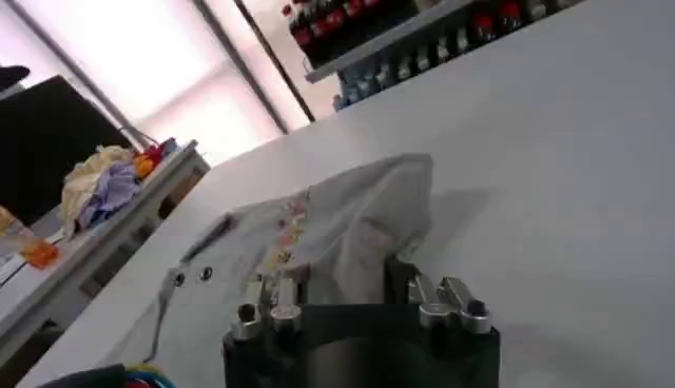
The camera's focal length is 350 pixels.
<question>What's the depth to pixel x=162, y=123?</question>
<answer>250.4 cm</answer>
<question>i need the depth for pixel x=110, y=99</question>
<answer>246.5 cm</answer>
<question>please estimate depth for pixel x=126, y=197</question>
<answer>98.8 cm</answer>
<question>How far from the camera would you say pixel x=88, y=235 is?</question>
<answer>92.5 cm</answer>
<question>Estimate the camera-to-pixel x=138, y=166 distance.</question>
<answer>119.3 cm</answer>
